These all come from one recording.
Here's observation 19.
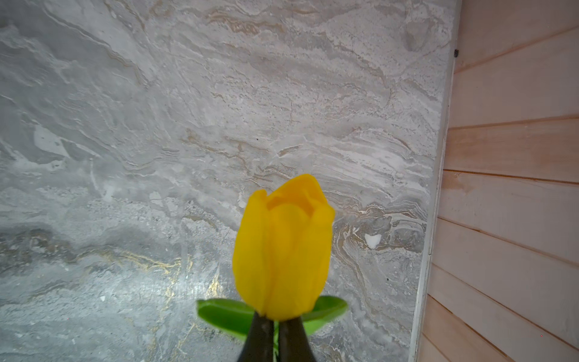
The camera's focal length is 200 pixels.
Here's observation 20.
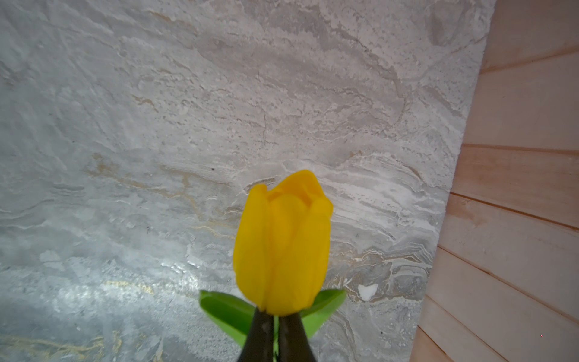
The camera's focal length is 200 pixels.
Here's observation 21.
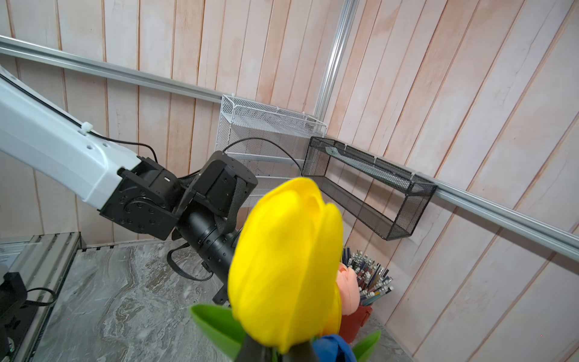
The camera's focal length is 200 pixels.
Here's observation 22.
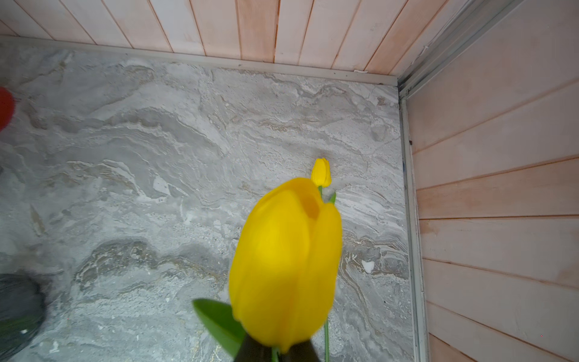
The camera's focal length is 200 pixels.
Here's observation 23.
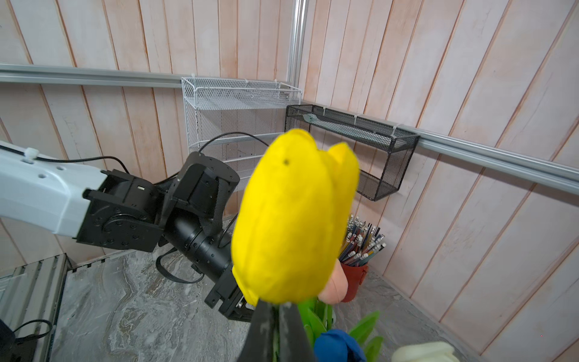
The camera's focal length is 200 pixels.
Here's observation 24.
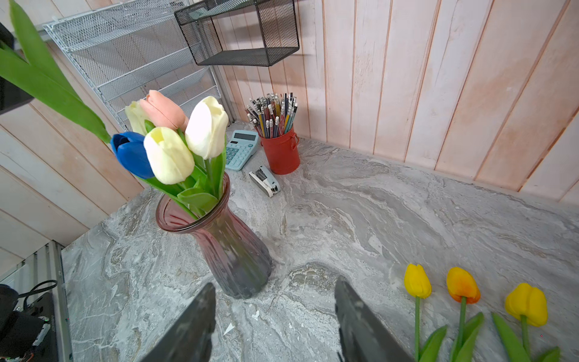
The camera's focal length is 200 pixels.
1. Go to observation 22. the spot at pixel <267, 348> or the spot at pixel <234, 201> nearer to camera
The spot at pixel <267, 348>
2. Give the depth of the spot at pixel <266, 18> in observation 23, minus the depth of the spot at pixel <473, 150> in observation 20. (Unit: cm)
41.4 cm
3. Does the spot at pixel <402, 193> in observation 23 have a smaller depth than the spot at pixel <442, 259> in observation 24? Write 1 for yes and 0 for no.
0
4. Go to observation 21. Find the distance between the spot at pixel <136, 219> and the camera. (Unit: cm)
24.0 cm
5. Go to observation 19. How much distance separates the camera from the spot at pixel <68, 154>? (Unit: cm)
20.2 cm
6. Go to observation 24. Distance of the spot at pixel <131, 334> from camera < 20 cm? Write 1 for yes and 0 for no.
0
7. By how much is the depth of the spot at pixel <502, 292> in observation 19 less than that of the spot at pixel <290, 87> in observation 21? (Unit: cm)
50.7 cm
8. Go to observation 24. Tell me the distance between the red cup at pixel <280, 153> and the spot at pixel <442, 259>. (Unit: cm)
37.8 cm
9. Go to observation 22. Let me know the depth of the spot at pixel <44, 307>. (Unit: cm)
28.4 cm
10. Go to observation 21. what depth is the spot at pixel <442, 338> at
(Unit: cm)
46.9 cm
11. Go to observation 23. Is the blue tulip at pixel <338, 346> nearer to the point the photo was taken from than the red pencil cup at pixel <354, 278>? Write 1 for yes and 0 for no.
1
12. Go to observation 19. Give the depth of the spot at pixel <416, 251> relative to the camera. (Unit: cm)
25.6 cm
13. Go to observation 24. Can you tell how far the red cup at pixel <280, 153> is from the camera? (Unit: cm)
53.0 cm
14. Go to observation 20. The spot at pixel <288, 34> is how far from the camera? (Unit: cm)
13.5 cm
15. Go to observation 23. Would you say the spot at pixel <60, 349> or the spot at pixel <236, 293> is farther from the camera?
The spot at pixel <60, 349>
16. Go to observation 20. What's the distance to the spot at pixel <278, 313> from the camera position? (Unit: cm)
6.9 cm
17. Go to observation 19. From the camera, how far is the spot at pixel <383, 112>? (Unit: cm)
22.8 cm
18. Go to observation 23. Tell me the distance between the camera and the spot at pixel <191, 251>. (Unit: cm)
26.3 cm
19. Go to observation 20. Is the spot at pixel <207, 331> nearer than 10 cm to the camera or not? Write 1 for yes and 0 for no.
0
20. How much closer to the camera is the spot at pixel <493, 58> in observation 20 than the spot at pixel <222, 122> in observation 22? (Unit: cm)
15.6 cm
